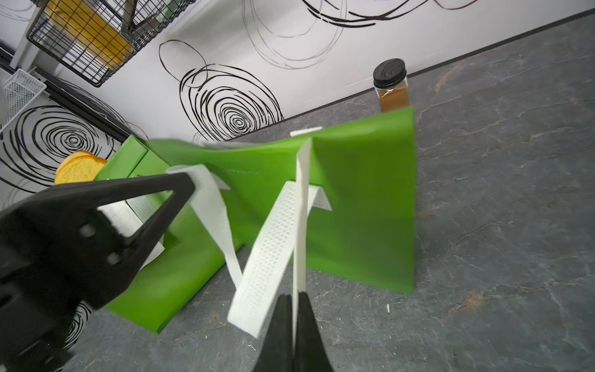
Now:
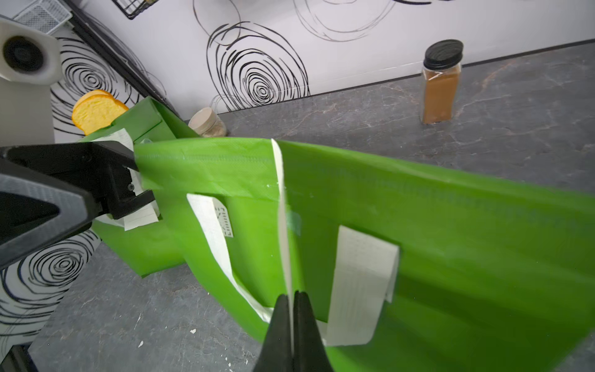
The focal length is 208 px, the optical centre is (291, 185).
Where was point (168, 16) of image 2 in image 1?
[138, 70]
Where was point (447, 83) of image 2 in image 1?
[398, 97]
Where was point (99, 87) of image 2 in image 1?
[81, 146]
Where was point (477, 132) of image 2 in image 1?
[436, 136]
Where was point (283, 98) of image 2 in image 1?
[259, 125]
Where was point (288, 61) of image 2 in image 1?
[257, 92]
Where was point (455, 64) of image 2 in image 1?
[402, 80]
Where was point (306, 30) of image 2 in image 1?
[268, 63]
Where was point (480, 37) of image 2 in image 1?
[426, 46]
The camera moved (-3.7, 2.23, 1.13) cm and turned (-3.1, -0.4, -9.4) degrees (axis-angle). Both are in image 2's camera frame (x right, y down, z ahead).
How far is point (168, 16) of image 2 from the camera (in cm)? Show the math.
Same point in image 1: (138, 70)
Lens distortion: small, but non-square pixels can throw off triangulation
Estimated depth ~ 53.0 cm
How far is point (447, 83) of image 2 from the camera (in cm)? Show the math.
Same point in image 1: (398, 97)
Lens distortion: small, but non-square pixels can throw off triangulation
Estimated depth ~ 28.7 cm
